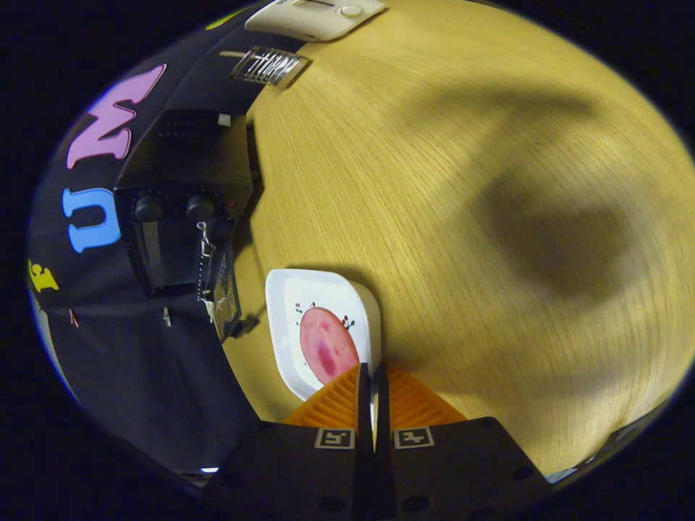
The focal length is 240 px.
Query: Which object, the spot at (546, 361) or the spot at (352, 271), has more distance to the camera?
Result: spot at (352, 271)
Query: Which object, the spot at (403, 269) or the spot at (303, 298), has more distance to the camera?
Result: spot at (303, 298)
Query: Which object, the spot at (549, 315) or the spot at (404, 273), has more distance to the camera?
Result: spot at (404, 273)
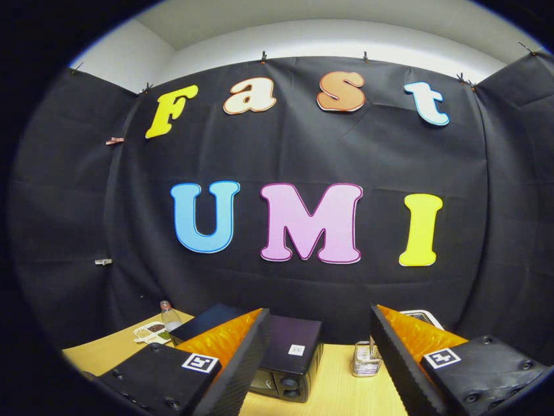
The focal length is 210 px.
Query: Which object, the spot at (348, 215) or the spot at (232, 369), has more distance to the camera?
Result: spot at (348, 215)
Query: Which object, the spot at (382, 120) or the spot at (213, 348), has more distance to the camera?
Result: spot at (382, 120)
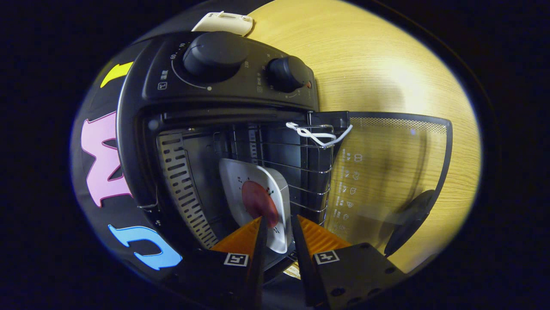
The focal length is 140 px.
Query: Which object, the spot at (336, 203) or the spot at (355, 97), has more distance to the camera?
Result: spot at (336, 203)
